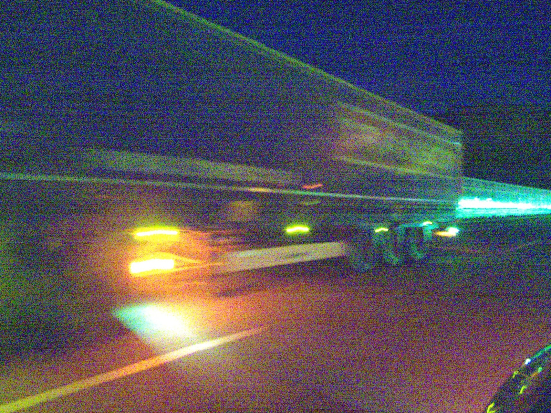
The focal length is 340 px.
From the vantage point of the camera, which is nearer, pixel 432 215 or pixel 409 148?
pixel 409 148

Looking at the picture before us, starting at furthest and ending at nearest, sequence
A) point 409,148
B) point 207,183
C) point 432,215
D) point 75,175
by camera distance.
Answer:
1. point 432,215
2. point 409,148
3. point 207,183
4. point 75,175

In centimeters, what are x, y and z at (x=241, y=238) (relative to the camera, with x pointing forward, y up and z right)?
(593, -54, -60)

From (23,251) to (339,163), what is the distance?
537cm

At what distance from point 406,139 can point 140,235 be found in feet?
22.1

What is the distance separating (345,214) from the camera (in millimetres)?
7012

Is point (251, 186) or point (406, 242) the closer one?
point (251, 186)

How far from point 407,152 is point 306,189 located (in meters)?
4.12

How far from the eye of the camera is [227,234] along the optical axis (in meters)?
5.15

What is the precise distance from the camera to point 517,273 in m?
7.98

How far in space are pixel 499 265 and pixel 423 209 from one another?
2.17 meters

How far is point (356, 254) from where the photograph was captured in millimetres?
7519

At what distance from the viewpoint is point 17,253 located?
10.8 feet

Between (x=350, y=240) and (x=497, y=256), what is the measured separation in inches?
232

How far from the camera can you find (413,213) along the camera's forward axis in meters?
9.11

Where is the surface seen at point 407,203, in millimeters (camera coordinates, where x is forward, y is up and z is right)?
(8856, 65, 3299)

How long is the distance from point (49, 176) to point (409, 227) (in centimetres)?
859

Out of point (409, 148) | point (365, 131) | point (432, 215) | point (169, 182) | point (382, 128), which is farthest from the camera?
point (432, 215)

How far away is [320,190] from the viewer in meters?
6.36

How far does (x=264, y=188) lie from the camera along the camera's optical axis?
17.6ft

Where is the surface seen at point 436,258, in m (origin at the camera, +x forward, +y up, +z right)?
(9.76, -1.38, 4.39)

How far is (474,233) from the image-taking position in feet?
61.7

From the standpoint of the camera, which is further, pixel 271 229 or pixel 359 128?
pixel 359 128
